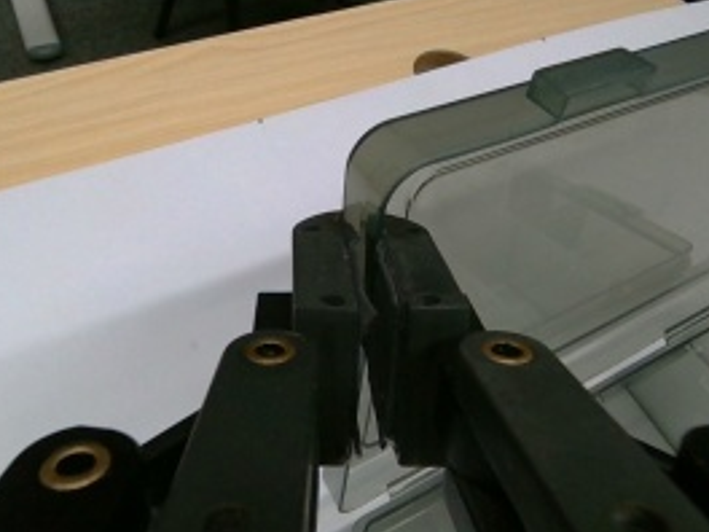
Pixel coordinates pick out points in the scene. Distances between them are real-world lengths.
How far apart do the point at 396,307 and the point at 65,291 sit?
0.667 feet

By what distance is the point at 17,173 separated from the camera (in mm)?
292

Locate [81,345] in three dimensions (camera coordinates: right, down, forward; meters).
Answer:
(-0.111, 0.032, 0.229)

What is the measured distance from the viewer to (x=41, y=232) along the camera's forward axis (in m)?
0.25

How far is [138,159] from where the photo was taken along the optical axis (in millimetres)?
285

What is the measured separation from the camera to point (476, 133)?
96 mm

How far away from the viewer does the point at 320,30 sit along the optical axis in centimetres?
39.7

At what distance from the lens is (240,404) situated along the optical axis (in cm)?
6.5

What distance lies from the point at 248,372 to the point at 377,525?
124 mm

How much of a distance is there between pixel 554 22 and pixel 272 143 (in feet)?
0.88

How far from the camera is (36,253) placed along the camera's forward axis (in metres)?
0.25

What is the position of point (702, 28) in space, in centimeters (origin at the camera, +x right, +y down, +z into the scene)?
(24.9, -17.1, 43.2)

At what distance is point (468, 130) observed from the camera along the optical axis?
0.10 metres

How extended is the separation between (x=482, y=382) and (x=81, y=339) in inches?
8.09

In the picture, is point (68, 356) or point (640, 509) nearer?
point (640, 509)

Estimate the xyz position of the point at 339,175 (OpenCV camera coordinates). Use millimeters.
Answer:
(-8, -46, 301)

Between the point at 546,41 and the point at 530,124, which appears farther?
the point at 546,41

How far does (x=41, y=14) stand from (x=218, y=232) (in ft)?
4.05

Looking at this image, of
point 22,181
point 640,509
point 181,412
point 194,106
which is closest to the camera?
point 640,509

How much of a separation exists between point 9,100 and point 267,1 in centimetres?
123.4

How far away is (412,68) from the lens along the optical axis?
1.284ft

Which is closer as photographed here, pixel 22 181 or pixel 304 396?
pixel 304 396

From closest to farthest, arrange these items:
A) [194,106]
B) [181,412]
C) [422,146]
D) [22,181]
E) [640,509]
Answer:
[640,509] < [422,146] < [181,412] < [22,181] < [194,106]
